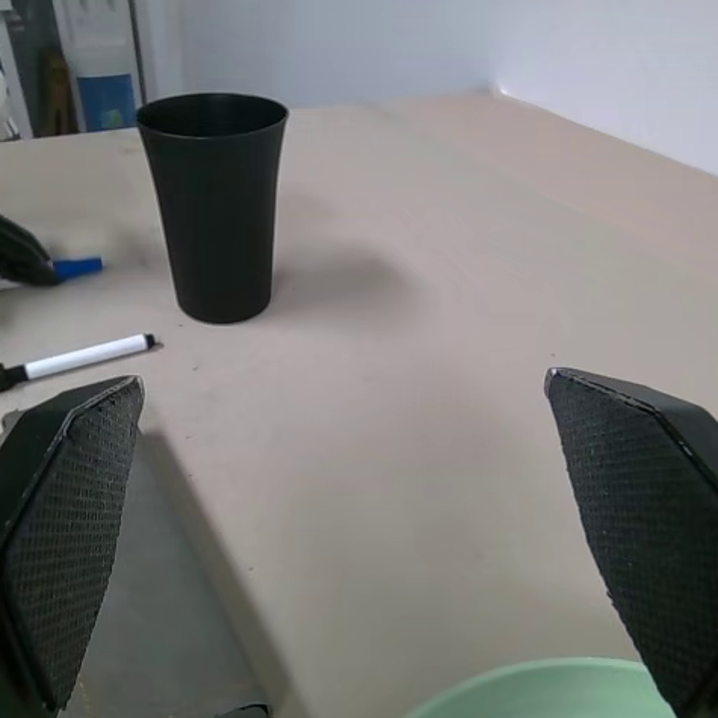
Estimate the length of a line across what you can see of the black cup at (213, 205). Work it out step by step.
Real span ≈ 13.3 cm
Edges: (213, 94), (213, 322)
Apparent span = 322 - 94 = 228 px
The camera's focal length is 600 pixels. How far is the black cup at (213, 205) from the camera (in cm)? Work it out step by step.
Distance = focal length · real span / apparent span = 600 · 13.3 / 228 = 35.0 cm
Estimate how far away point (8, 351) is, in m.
0.340
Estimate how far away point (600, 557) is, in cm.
8.6
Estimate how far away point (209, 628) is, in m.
0.203
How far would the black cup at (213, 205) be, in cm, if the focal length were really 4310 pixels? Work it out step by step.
Distance = focal length · real span / apparent span = 4310 · 13.3 / 228 = 251.4 cm
